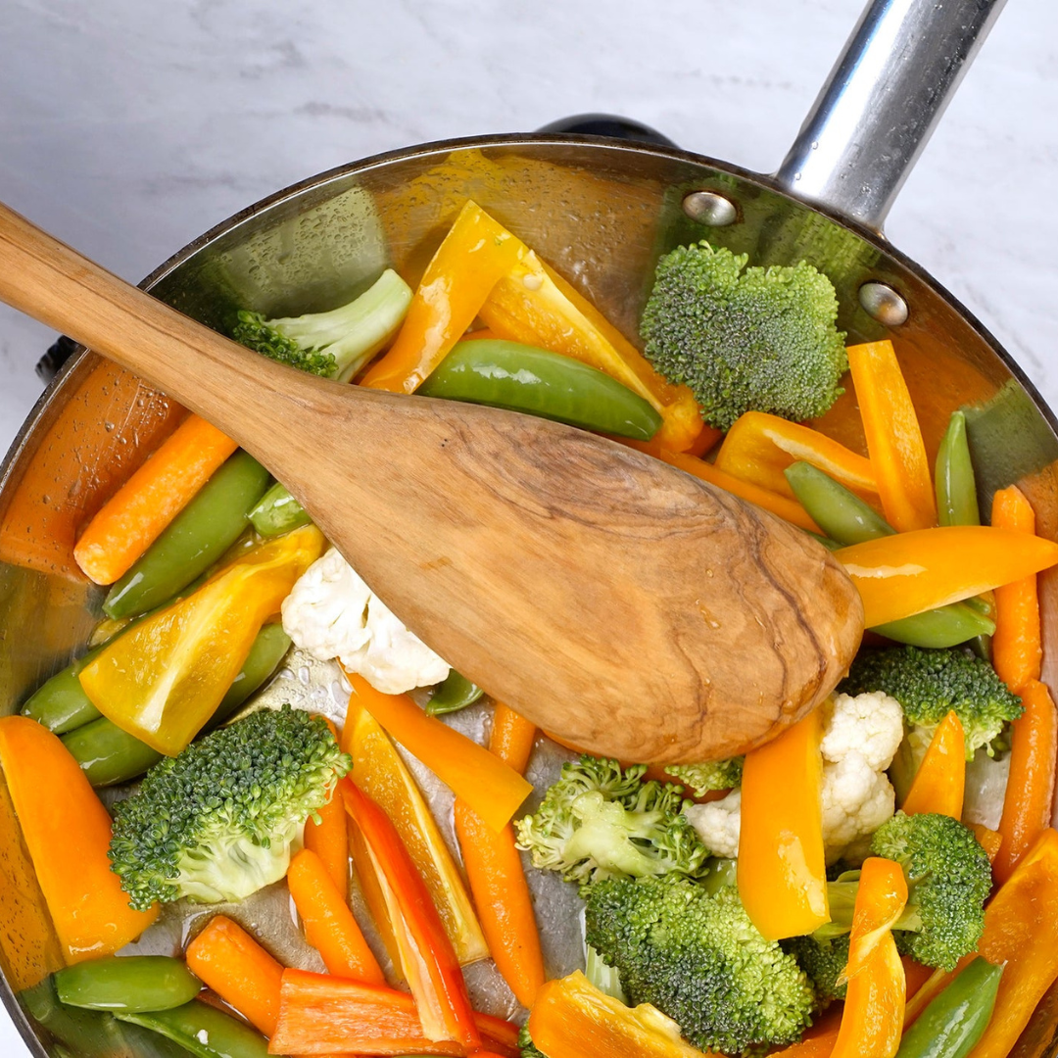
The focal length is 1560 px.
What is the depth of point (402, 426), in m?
0.33
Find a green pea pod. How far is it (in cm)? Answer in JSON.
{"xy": [541, 387], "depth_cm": 39.0}
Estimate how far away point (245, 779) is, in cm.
37.3
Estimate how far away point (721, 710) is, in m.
0.34
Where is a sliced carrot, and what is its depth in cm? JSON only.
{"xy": [1017, 601], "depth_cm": 38.2}
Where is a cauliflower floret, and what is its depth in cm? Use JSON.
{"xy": [842, 779], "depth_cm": 37.1}
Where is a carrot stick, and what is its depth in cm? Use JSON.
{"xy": [502, 901], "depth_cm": 39.5}
